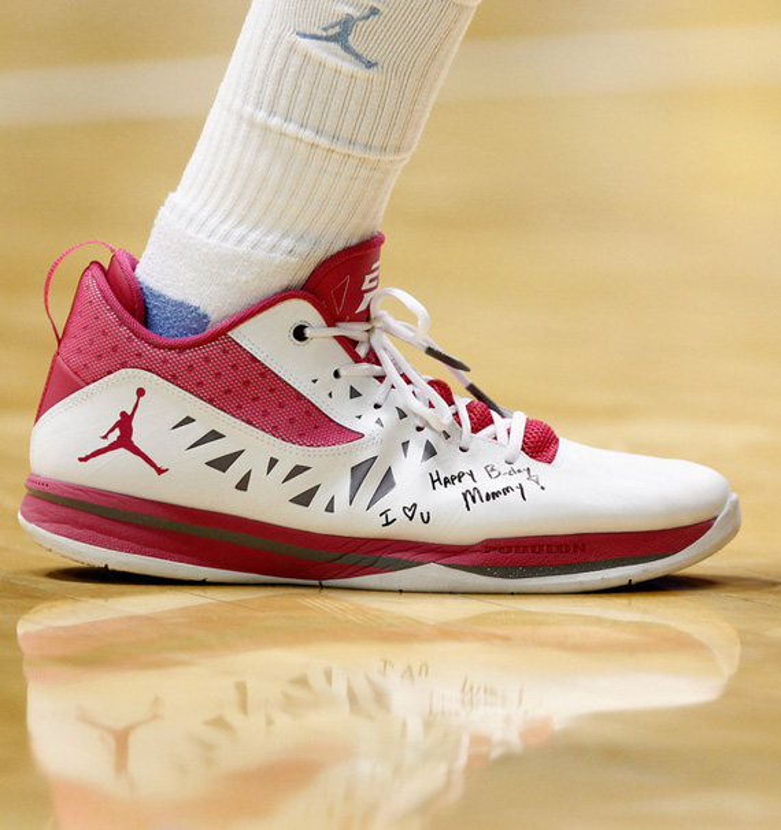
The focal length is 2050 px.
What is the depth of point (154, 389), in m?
0.85
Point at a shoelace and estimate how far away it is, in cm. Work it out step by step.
Position in the image: (414, 381)
Edge pixels: (307, 326), (518, 455)
Span in the image = √((518 - 307)² + (455 - 326)²) = 247 px
Physical span ≈ 10.7 cm
Distance = focal length · physical span / span in the image = 2050 · 10.7 / 247 = 88.8 cm
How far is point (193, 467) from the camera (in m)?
0.86
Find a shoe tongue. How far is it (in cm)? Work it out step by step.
Position in the image: (348, 281)
Edge pixels: (329, 311), (378, 233)
Span in the image = √((378 - 329)² + (311 - 233)²) = 92 px
Physical span ≈ 3.9 cm
Distance = focal length · physical span / span in the image = 2050 · 3.9 / 92 = 86.9 cm
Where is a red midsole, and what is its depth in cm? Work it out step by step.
Position in the image: (311, 547)
Edge pixels: (26, 519), (695, 541)
Span in the image = √((695 - 26)² + (541 - 519)²) = 669 px
Physical span ≈ 28.1 cm
Distance = focal length · physical span / span in the image = 2050 · 28.1 / 669 = 86.1 cm
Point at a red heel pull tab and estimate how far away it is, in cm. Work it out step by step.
Position in the image: (52, 273)
Edge pixels: (47, 315), (89, 240)
Span in the image = √((89 - 47)² + (315 - 240)²) = 86 px
Physical span ≈ 3.8 cm
Distance = focal length · physical span / span in the image = 2050 · 3.8 / 86 = 90.6 cm
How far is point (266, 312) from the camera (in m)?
0.85
